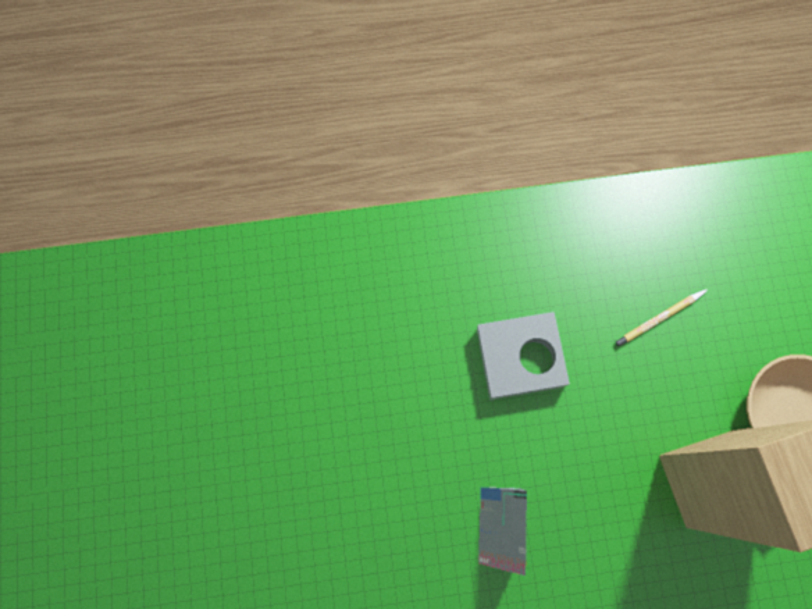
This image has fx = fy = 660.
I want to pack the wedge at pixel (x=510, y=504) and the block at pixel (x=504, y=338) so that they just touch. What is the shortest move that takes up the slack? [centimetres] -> 9.6 cm
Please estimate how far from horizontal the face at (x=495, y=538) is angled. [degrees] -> 63°
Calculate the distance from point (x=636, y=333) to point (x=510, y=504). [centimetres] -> 24.5 cm
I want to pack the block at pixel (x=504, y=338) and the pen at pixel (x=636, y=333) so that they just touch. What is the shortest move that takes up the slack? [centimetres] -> 6.6 cm
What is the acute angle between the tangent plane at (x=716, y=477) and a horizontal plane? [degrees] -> 90°
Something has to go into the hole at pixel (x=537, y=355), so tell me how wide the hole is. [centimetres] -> 4.1 cm
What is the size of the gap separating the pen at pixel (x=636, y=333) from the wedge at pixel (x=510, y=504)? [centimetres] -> 19.7 cm
